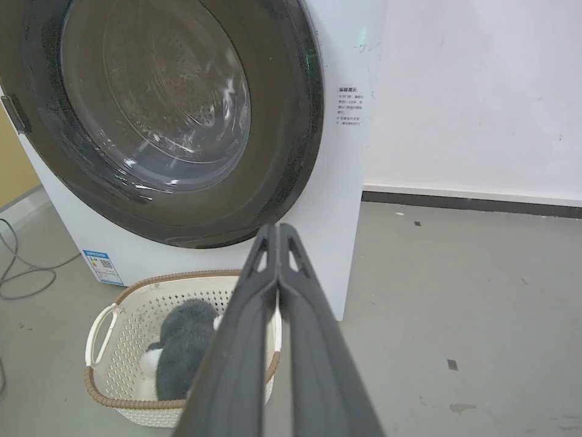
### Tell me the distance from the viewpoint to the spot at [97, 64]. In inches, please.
17.0 in

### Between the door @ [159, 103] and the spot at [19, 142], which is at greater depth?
The spot at [19, 142]

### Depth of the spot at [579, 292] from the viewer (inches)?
28.6 in

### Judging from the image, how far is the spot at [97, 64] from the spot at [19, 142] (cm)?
85.2 cm

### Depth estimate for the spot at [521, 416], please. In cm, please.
51.8 cm

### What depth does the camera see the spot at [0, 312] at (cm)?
69.2 cm

